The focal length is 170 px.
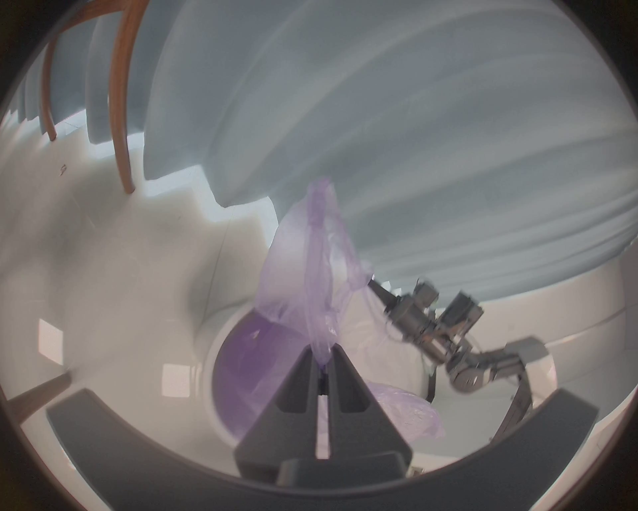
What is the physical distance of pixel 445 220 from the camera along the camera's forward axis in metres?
0.424

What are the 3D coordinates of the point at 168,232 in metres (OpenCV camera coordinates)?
(-0.339, -0.053, 0.310)

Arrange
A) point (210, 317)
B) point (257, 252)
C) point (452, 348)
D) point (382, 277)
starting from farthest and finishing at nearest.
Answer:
point (382, 277) > point (257, 252) > point (210, 317) > point (452, 348)

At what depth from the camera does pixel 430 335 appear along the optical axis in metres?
0.257

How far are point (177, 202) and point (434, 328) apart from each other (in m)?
0.605

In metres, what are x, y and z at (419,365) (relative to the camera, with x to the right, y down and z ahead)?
(0.951, 1.045, 1.333)

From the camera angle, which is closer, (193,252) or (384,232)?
(193,252)

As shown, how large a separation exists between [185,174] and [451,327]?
0.664 meters

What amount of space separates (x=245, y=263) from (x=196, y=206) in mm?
196

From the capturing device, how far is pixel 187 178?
0.352 meters

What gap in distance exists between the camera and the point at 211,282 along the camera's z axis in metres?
0.364

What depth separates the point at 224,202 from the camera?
0.393 meters

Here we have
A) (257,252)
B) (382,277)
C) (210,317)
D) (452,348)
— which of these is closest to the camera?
(452,348)

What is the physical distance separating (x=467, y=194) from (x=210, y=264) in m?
0.655

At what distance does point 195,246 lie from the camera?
13.88 inches

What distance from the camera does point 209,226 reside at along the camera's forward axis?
1.264ft

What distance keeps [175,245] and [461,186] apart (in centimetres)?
68.1

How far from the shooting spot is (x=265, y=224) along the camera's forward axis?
51.2 centimetres

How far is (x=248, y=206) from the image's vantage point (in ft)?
1.570

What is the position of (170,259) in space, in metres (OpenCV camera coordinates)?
(-0.325, 0.007, 0.305)

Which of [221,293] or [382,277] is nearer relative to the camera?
[221,293]

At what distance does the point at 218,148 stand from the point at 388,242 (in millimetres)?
559
